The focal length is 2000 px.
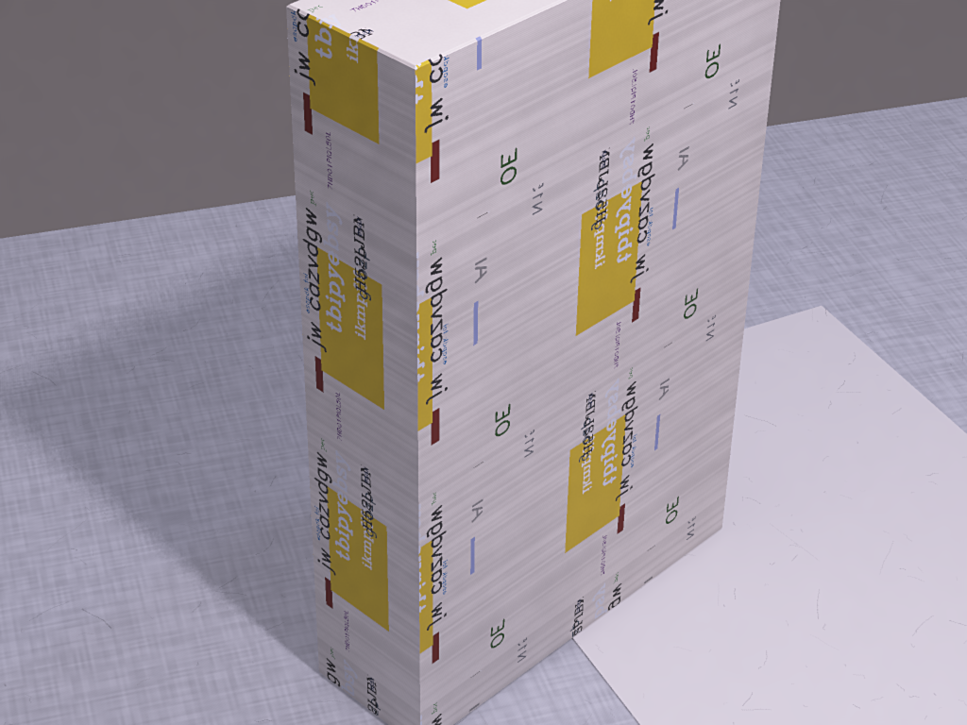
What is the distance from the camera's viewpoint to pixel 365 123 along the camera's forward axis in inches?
24.85

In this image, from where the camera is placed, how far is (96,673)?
81.0 centimetres

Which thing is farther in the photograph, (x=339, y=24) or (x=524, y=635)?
(x=524, y=635)

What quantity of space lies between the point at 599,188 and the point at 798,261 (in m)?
0.38

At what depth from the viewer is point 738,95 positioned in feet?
2.43

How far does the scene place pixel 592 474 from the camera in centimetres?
78.2

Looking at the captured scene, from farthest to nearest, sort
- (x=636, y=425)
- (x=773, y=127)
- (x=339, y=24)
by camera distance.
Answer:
(x=773, y=127), (x=636, y=425), (x=339, y=24)

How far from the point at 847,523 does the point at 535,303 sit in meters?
0.25

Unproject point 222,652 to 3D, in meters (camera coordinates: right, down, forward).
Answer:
(-0.107, 0.119, 0.820)

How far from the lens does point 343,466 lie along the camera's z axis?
72.9cm

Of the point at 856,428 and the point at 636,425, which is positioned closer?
the point at 636,425

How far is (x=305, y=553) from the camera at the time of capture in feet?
2.85

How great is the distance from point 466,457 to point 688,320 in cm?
12.4

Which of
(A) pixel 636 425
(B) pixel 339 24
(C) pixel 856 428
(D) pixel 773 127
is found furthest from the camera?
(D) pixel 773 127

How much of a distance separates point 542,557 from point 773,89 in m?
2.33

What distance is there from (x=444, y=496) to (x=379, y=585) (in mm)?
55

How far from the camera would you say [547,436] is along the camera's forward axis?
74.6 cm

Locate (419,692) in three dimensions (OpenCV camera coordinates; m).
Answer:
(-0.024, 0.125, 0.759)

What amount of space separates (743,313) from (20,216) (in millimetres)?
2034

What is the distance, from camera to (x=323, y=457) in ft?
2.42

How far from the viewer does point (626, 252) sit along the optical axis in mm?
731

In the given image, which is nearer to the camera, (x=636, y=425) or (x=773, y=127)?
(x=636, y=425)

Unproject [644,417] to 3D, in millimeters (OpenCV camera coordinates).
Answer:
(64, 22, 793)
